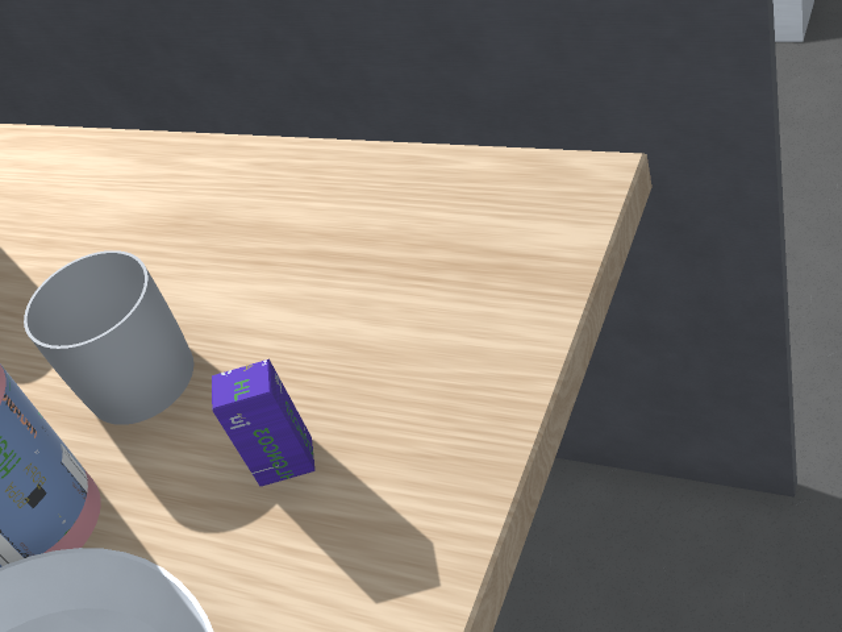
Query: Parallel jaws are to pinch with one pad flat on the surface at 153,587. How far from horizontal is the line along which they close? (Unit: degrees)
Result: 43°.
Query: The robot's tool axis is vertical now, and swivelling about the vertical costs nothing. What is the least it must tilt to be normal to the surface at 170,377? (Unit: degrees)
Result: 86°.
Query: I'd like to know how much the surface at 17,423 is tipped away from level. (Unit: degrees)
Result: 90°.
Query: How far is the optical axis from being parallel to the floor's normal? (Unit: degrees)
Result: 45°.
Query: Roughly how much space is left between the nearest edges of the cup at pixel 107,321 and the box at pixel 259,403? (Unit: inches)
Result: 3 in.
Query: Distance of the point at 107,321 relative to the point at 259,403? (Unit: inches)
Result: 7 in.
